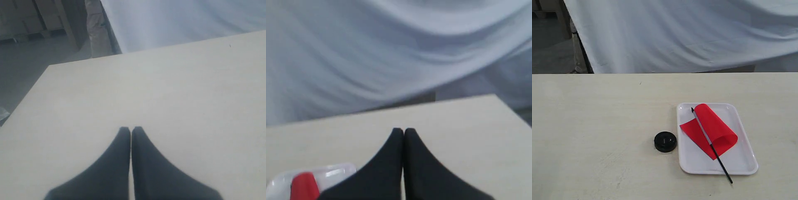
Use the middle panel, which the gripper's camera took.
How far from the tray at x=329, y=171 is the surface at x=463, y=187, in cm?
49.2
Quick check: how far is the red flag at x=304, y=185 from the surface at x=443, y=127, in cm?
38.1
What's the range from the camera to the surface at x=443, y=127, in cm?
60.7
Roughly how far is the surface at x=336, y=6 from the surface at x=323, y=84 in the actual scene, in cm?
26.0
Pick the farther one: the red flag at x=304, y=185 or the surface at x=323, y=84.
surface at x=323, y=84
